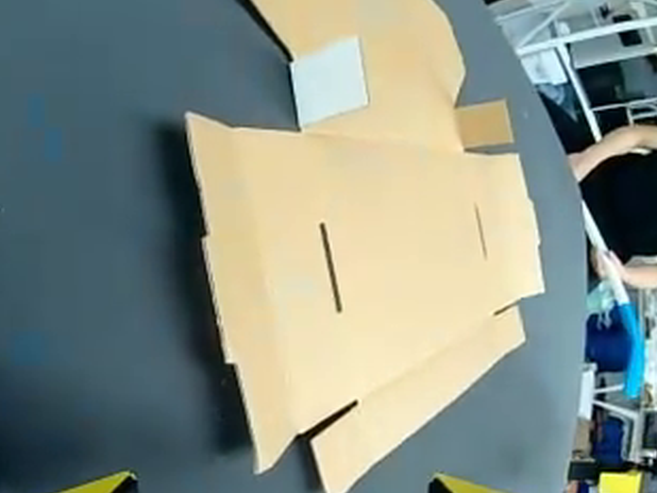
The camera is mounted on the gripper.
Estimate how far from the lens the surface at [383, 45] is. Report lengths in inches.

Looks like 11.6 inches.

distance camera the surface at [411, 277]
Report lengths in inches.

Roughly 10.7 inches.

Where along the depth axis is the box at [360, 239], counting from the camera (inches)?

Around 9.4 inches.

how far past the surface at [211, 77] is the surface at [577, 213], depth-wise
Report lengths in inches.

Approximately 22.6 inches.

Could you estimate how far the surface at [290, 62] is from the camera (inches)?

Roughly 8.8 inches.

